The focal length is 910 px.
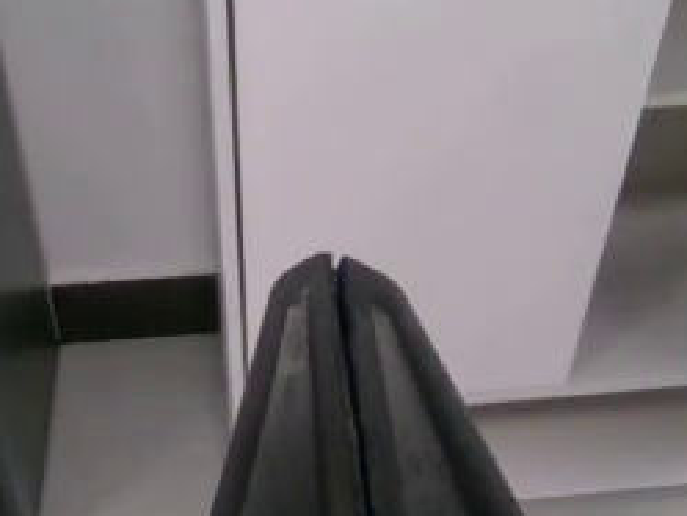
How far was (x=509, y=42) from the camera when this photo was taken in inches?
15.58

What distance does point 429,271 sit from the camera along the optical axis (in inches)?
18.21

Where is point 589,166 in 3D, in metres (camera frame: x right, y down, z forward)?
(0.115, -0.042, 0.442)

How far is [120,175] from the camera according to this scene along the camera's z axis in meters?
0.636

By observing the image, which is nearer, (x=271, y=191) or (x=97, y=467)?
(x=271, y=191)

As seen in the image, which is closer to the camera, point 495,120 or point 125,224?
point 495,120

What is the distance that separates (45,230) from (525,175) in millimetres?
372

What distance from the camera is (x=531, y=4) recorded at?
38.8 cm

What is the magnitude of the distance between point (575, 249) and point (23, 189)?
1.209ft

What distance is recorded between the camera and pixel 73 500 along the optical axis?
582 millimetres

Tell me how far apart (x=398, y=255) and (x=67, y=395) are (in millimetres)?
333

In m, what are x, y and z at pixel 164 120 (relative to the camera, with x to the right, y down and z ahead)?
(-0.124, -0.094, 0.617)

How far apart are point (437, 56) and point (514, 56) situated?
34 mm

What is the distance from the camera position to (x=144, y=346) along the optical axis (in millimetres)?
708

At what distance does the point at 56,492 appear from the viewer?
0.587m

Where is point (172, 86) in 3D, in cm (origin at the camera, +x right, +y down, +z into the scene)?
(-11.6, -11.4, 60.6)

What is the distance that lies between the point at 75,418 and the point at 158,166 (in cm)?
19.4

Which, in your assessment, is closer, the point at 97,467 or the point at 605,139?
the point at 605,139

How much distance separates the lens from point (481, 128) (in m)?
0.418

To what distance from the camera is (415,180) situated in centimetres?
42.9

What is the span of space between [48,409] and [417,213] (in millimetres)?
337
